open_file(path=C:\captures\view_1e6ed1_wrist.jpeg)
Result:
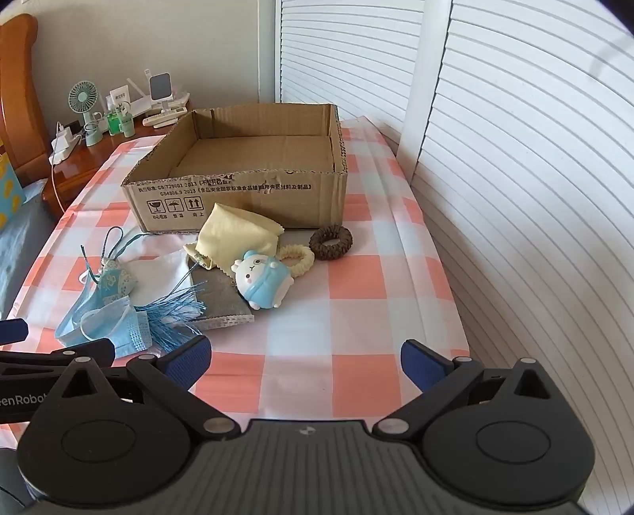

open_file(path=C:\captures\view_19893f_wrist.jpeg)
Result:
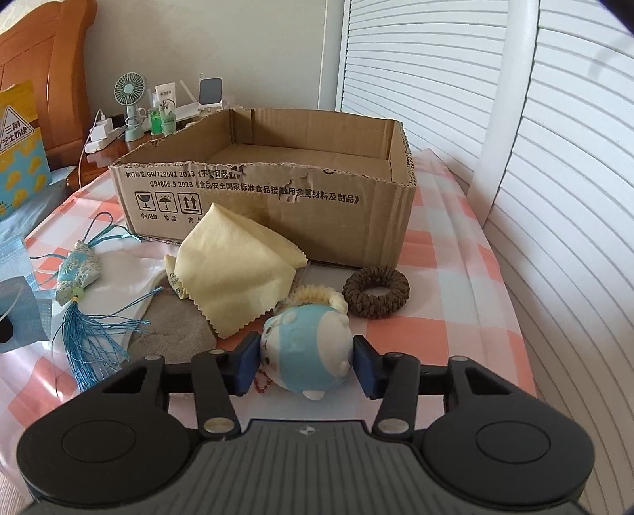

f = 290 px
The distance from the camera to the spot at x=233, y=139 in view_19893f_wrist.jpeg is 0.42 meters.
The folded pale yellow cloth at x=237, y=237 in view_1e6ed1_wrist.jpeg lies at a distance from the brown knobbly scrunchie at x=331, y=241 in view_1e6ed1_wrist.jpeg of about 0.10 meters.
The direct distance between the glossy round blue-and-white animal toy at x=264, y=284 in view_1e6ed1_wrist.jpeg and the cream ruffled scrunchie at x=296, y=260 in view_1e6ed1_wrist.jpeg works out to 0.07 meters.
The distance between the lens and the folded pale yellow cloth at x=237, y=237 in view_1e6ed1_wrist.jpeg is 0.28 meters.
